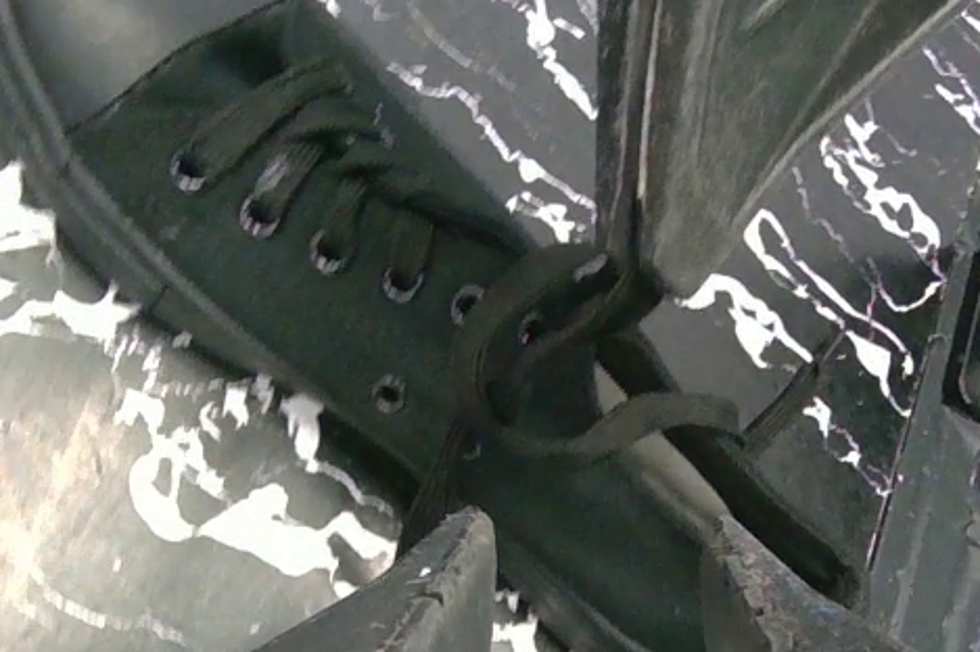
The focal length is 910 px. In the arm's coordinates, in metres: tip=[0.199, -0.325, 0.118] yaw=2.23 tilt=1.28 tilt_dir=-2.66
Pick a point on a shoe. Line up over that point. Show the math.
Shoe: at (251, 189)
Going straight down, the gripper lands at: (388, 612)
Gap right in the picture ≈ -0.054 m
Gap up in the picture ≈ 0.080 m
Picture right, in the arm's axes = (cos(yaw), sin(yaw)) = (cos(2.23), sin(2.23)) = (-0.612, 0.790)
Picture up, in the arm's axes = (-sin(yaw), cos(yaw)) = (-0.790, -0.612)
Move = gap right * picture right + gap up * picture up = -0.054 * (-0.612, 0.790) + 0.080 * (-0.790, -0.612) = (-0.030, -0.092) m
Target = tip + move = (0.199, -0.325) + (-0.030, -0.092) = (0.169, -0.417) m
Distance to move = sqrt((-0.030)^2 + (-0.092)^2) = 0.097 m
Lined up already (within 0.02 m)? 0.097 >= 0.02, so no
